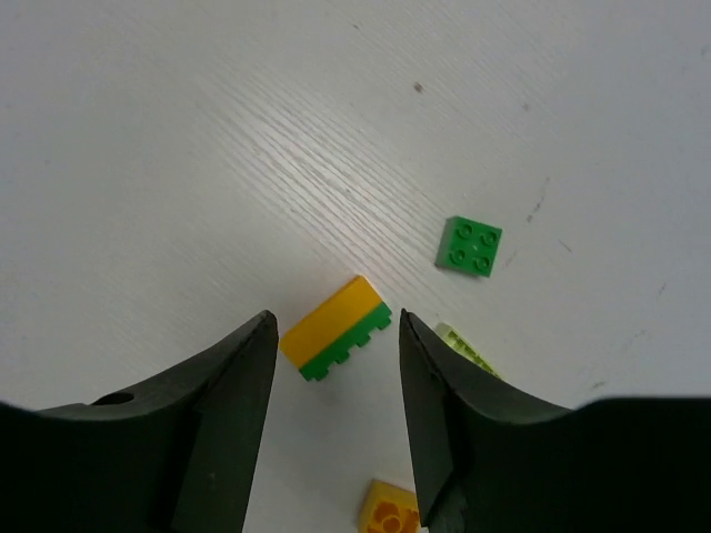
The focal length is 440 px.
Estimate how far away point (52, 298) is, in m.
0.271
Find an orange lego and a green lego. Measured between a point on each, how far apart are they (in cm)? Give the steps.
Orange lego: pixel (389, 512), depth ~ 26.8 cm
Green lego: pixel (472, 245), depth ~ 26.9 cm
Gap in the image plane ~ 17.3 cm
Depth gap = 26.9 - 26.8 = 0.1 cm
Total distance = sqrt(gap in the image plane**2 + depth gap**2) = sqrt(17.3**2 + 0.1**2) = 17.3 cm
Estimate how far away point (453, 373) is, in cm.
9.1
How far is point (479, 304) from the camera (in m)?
0.289
